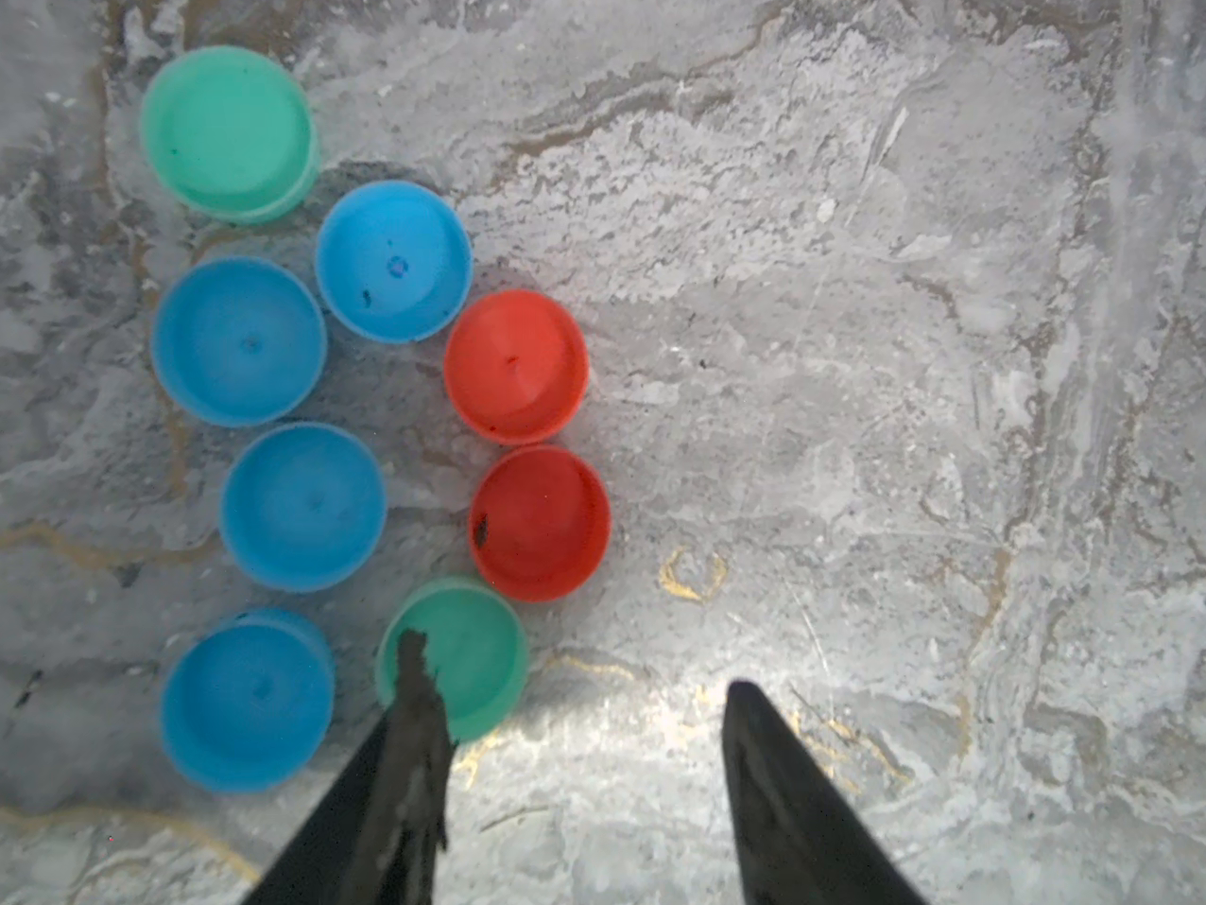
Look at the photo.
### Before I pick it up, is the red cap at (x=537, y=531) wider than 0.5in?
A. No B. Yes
B

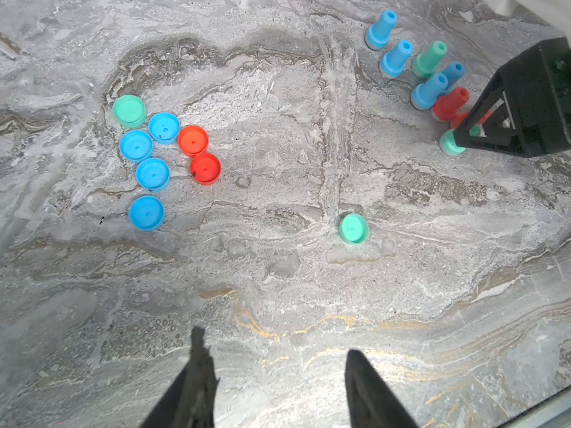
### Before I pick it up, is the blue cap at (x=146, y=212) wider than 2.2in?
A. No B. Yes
A

